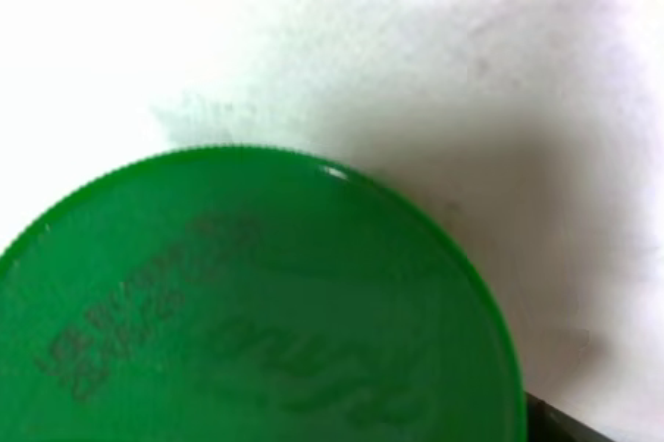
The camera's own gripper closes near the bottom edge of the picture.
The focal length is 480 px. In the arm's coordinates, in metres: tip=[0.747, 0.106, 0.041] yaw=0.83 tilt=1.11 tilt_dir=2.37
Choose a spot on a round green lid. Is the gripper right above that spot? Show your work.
Round green lid: pixel (235, 338)
Going straight down, the gripper lands at: (273, 437)
Gap right in the picture ~ -0.008 m
Gap up in the picture ~ 0.004 m
Picture right, in the arm's axes = (cos(yaw), sin(yaw)) = (cos(0.83), sin(0.83)) = (0.675, 0.738)
Picture up, in the arm's axes = (-sin(yaw), cos(yaw)) = (-0.738, 0.675)
Move = gap right * picture right + gap up * picture up = -0.008 * (0.675, 0.738) + 0.004 * (-0.738, 0.675) = (-0.008, -0.003) m
Goal = tip + move = (0.747, 0.106) + (-0.008, -0.003) = (0.739, 0.103) m
Distance to move = sqrt((-0.008)**2 + (-0.003)**2) = 0.009 m
Lined up (within 0.02 m)? 0.009 < 0.02, so yes
